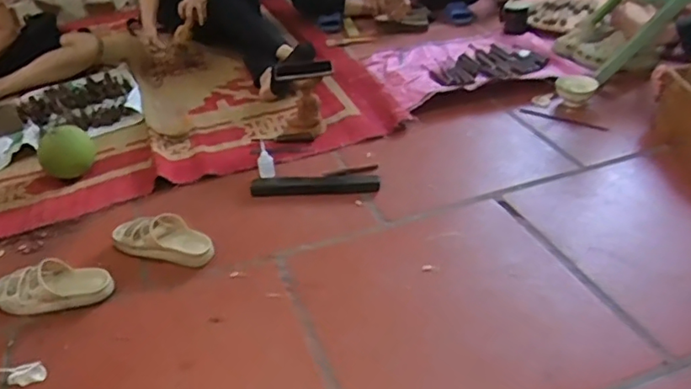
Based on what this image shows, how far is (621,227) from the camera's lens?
1.17 metres

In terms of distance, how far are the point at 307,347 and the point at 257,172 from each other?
20.65 inches

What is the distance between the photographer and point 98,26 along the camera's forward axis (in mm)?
2144

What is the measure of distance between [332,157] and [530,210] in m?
0.47

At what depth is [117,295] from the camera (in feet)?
3.49

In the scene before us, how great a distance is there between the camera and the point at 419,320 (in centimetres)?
102.6

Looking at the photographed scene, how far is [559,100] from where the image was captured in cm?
156.8

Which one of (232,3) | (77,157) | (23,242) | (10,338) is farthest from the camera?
(232,3)

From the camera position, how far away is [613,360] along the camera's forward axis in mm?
946

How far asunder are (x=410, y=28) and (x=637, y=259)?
1091 mm

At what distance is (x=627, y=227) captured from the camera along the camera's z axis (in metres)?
1.18

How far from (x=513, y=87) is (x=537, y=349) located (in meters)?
0.88

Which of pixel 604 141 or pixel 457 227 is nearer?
pixel 457 227

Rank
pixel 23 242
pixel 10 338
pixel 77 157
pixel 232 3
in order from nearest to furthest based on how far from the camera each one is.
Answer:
pixel 10 338, pixel 23 242, pixel 77 157, pixel 232 3

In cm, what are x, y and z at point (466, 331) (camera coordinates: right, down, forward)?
(21.2, 24.1, 100.9)

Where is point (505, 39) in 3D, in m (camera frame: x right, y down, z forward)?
(0.504, -0.487, 1.850)

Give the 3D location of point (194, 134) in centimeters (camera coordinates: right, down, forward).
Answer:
(-40.4, -16.0, 151.4)

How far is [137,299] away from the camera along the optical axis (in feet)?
3.43

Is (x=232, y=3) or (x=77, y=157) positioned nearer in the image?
(x=77, y=157)

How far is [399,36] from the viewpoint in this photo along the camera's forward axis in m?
1.91

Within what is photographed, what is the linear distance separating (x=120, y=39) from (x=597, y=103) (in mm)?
1623

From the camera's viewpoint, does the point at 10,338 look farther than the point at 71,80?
No

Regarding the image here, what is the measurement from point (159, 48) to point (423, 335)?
4.116ft
